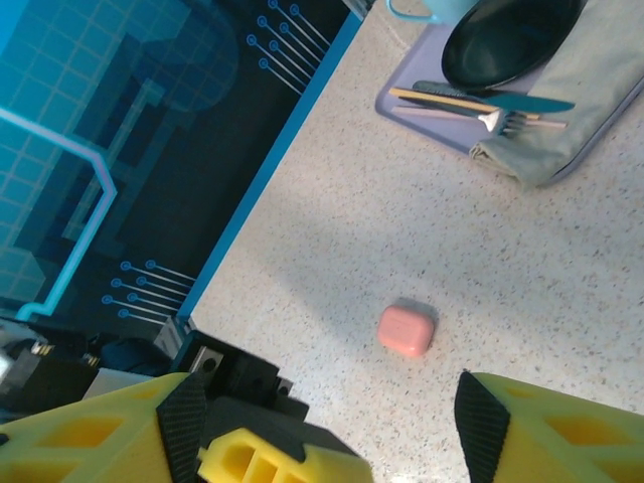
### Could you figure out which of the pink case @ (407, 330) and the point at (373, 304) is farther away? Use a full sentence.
Between the pink case @ (407, 330) and the point at (373, 304), the one lying at greater depth is the point at (373, 304).

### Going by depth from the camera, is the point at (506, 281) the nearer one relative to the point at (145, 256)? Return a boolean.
True

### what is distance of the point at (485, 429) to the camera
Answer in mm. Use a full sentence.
Along the camera's viewing axis, the point at (485, 429) is 77 millimetres out.

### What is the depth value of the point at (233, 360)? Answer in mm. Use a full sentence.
Relative to the camera, the point at (233, 360) sits at a depth of 171 millimetres.

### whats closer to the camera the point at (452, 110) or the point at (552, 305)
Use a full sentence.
Depth-wise, of the point at (452, 110) and the point at (552, 305), the nearer is the point at (552, 305).

